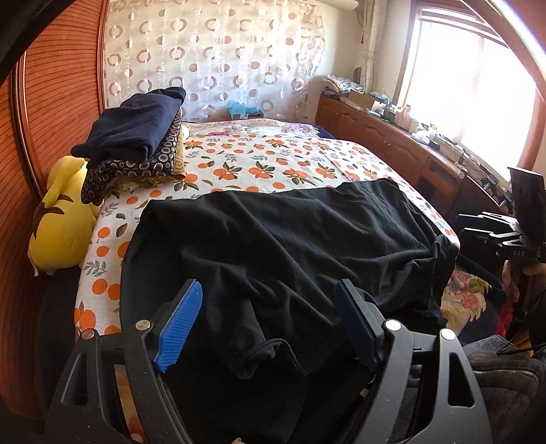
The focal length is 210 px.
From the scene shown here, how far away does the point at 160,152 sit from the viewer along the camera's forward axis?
0.276 m

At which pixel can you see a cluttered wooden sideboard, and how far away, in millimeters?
[392,137], 1283 millimeters

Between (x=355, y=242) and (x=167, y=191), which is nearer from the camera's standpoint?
(x=355, y=242)

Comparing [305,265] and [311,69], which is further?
[311,69]

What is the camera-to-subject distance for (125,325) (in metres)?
0.142

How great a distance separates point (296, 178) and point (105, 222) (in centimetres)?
31.3

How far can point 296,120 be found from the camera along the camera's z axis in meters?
2.057

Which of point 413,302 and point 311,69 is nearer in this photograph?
point 413,302

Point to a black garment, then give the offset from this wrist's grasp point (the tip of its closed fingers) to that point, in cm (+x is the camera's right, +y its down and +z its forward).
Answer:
(290,236), offset (2.5, -2.9, 10.2)

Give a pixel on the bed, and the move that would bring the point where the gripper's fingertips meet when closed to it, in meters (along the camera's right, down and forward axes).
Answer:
(273, 161), offset (0.011, -0.171, 0.270)

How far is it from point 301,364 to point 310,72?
2349 millimetres

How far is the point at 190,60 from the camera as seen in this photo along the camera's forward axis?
132.9cm

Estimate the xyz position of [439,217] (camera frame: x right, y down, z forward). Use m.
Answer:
(0.393, -0.031, 0.369)

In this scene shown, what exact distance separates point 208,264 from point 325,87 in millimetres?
2405

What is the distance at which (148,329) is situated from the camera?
67mm

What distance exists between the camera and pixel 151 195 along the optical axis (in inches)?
11.09

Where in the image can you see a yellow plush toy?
(61, 222)

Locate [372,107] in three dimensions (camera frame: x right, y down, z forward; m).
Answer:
(0.903, -1.071, 1.453)

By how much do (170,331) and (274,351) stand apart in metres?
0.098

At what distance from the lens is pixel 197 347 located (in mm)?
148

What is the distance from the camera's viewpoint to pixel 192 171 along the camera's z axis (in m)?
0.339
